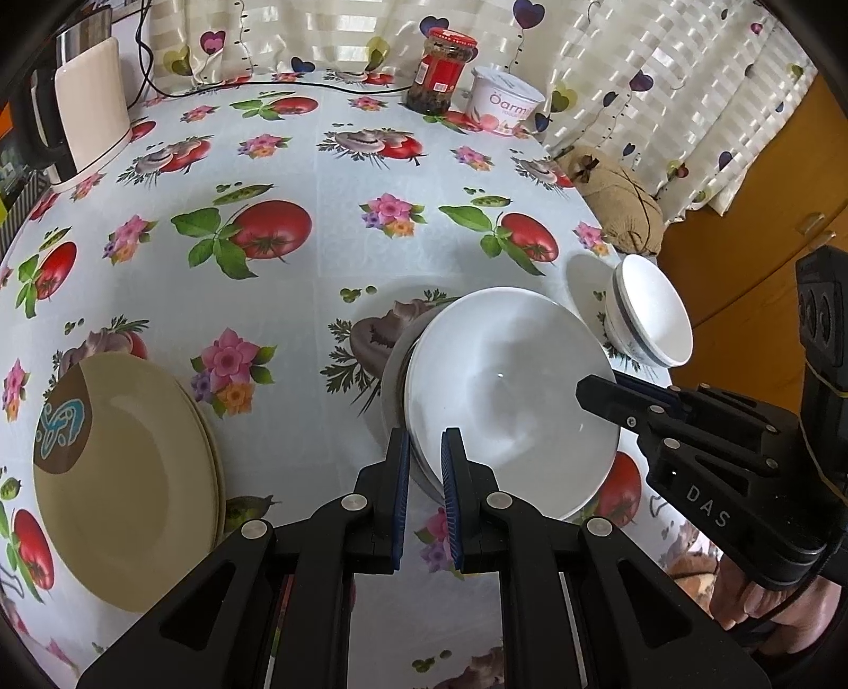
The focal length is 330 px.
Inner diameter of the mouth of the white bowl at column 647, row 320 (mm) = 104
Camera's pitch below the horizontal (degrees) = 60
